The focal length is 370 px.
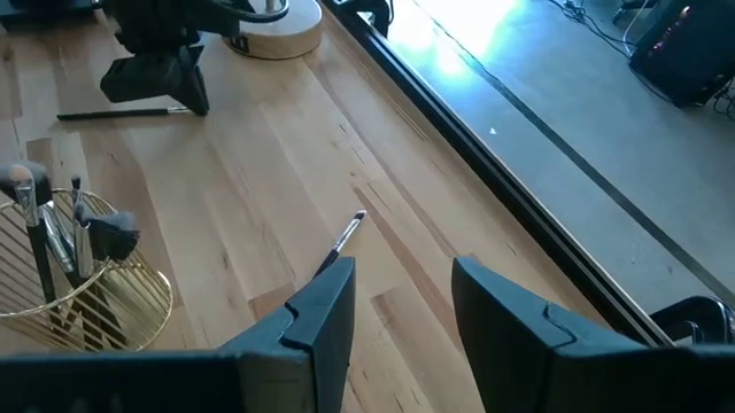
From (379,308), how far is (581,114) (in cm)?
215.8

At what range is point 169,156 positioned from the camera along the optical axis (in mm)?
377

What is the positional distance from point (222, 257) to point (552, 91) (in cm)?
228.1

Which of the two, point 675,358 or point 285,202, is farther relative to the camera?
point 285,202

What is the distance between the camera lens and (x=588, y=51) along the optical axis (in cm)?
249.5

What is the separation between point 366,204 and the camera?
378mm

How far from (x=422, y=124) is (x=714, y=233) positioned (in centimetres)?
186.6

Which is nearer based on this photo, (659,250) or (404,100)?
(404,100)

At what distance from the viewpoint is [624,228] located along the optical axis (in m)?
1.574

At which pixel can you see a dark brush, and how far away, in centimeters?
(115, 113), 40.0 centimeters

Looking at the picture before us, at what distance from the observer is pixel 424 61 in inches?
84.69

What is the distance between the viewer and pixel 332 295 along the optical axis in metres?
0.078

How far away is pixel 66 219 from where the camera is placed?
0.211 m

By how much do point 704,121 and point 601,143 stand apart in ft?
2.721

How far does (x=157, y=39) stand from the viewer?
33.1 cm

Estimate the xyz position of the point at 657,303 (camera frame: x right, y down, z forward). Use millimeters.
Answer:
(1039, 354, 1363)

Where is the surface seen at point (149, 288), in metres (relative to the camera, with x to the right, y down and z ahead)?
(-0.180, 0.065, 0.297)

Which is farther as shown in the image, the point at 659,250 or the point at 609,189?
the point at 609,189
